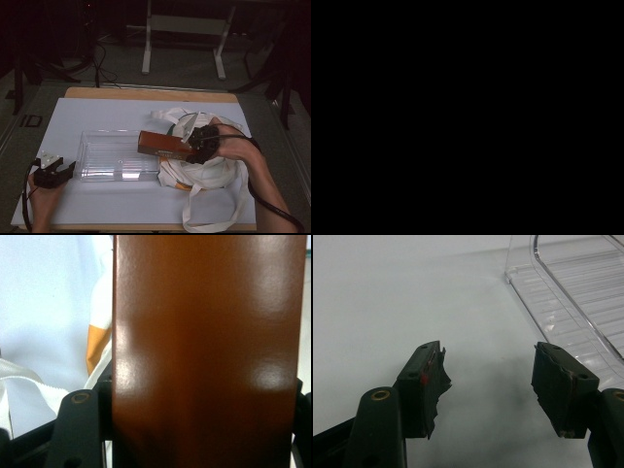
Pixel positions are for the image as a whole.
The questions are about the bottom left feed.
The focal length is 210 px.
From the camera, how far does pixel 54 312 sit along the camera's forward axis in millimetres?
223

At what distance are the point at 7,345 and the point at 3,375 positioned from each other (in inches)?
3.06

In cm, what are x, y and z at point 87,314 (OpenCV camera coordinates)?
(-7.0, -3.8, 22.3)

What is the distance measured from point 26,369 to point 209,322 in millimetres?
162

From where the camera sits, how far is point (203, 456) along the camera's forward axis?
0.233 ft

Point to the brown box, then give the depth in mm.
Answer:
(205,347), 67 mm

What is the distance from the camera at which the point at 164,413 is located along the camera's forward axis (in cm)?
7.1

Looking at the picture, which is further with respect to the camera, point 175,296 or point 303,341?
point 303,341

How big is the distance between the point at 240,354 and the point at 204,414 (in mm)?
23

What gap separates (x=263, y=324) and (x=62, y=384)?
0.211 m

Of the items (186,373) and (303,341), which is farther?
(303,341)

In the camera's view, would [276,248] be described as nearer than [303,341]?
Yes

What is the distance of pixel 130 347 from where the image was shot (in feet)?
0.227

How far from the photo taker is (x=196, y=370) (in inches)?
2.68

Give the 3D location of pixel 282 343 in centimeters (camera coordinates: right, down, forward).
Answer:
(4.1, -0.3, 6.5)

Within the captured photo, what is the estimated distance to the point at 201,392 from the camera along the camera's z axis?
69 mm

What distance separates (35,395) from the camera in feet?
0.737

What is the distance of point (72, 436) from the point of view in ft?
0.191
